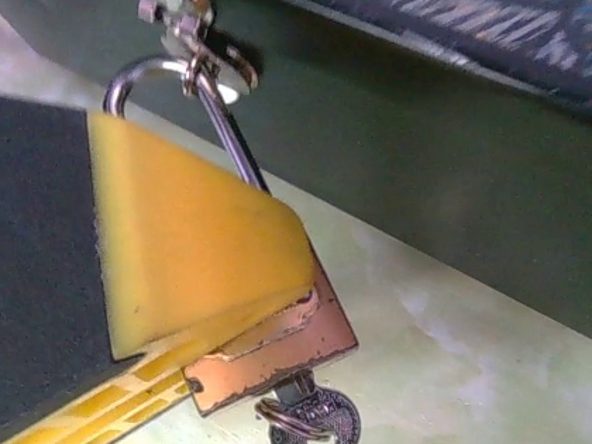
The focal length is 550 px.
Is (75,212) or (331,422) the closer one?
(75,212)

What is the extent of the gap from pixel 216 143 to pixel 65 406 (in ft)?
0.441

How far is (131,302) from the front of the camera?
0.067 metres

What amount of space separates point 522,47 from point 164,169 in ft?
0.171

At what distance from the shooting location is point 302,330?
9.2 centimetres

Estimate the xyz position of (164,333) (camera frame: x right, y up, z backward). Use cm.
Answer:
(-1.6, -1.4, -6.8)

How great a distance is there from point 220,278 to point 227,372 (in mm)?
21

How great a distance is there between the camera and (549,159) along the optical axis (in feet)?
0.273

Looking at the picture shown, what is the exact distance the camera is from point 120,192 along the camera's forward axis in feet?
0.237

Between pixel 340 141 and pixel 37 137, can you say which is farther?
pixel 340 141

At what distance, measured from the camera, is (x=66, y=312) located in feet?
0.217

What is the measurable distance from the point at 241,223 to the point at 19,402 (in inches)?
1.51

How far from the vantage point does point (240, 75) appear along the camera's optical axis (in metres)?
0.114

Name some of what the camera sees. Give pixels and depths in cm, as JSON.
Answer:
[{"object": "dark-grey key", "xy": [315, 437], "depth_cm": 9.1}, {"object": "padlock", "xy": [279, 338], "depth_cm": 9.2}, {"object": "painted box", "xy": [519, 11], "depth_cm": 7.8}, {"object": "silvery shackle", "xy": [226, 138], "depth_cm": 11.0}]

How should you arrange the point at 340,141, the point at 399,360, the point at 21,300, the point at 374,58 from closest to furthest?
the point at 21,300 < the point at 374,58 < the point at 340,141 < the point at 399,360

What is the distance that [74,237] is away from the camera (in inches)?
2.74

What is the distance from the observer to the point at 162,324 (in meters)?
0.068

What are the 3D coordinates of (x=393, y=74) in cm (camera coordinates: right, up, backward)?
(1.6, 2.3, -8.8)
